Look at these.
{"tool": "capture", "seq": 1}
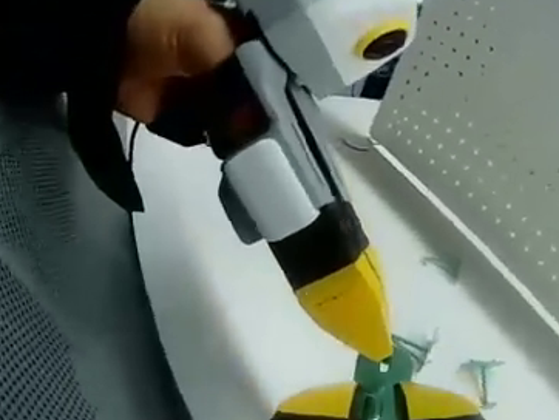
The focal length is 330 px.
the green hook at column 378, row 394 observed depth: 109 millimeters
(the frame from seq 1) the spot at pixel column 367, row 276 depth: 104 millimeters
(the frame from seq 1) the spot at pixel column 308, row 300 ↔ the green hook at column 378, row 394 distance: 49 millimeters
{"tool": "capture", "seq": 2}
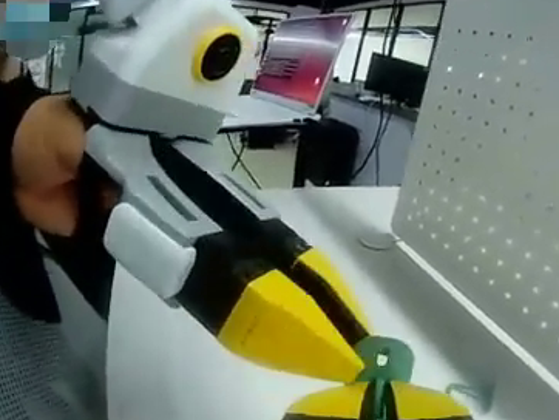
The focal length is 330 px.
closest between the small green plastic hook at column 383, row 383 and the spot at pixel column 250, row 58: the small green plastic hook at column 383, row 383
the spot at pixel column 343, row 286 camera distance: 128 millimeters
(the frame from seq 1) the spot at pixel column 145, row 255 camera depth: 273 millimeters
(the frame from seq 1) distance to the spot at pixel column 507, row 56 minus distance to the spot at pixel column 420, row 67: -123 millimeters
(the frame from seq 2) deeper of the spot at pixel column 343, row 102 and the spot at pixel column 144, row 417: the spot at pixel column 343, row 102
